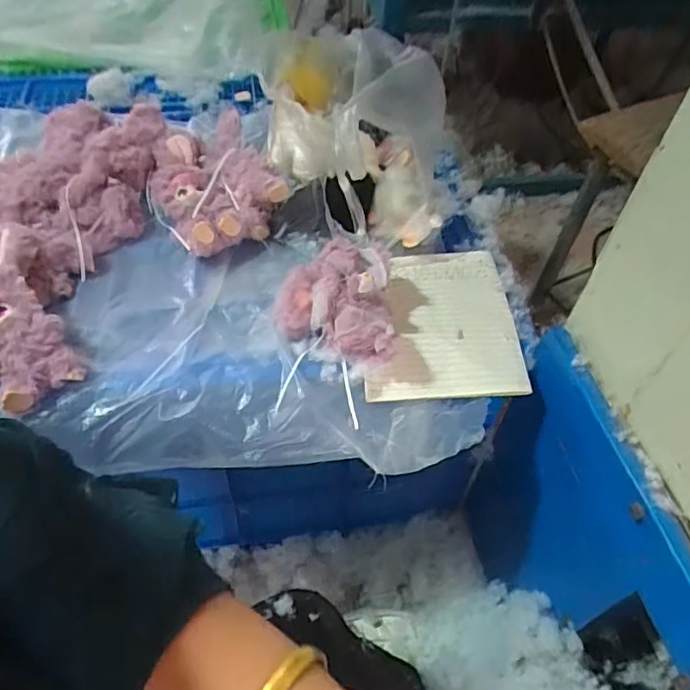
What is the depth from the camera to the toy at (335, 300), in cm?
60.6
